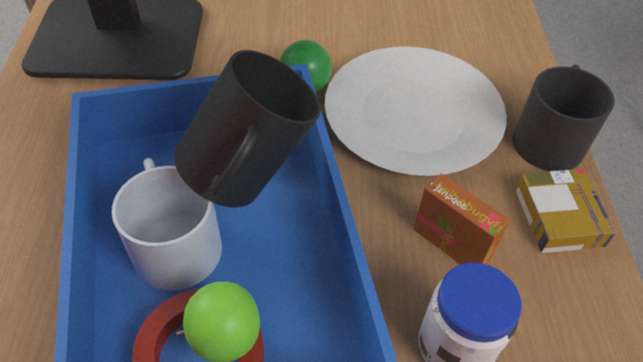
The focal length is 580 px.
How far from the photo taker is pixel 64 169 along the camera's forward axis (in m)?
0.660

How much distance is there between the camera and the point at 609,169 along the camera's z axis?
1522 millimetres

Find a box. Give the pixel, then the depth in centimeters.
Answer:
(564,210), 60.6 centimeters

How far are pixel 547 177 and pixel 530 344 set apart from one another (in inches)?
7.39

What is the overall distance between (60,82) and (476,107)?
0.531 meters

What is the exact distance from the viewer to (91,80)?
29.60 inches

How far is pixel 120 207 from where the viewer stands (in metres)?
0.539

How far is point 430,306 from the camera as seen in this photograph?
48.5 centimetres

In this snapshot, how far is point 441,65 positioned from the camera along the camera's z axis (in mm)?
765

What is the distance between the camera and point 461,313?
17.88 inches

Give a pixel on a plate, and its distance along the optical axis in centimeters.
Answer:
(415, 110), 72.6 centimeters

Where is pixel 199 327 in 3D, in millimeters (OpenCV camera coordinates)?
(-97, 116, 460)

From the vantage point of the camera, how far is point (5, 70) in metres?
0.759

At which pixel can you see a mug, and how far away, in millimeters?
(556,131), 629 millimeters

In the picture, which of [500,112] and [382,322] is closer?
[382,322]

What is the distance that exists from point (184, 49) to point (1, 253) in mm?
344

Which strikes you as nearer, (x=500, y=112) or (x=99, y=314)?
(x=99, y=314)

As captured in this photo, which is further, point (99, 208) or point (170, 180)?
point (99, 208)

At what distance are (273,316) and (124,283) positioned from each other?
0.498 ft

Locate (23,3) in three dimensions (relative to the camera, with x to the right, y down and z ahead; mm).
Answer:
(-976, -582, 1900)
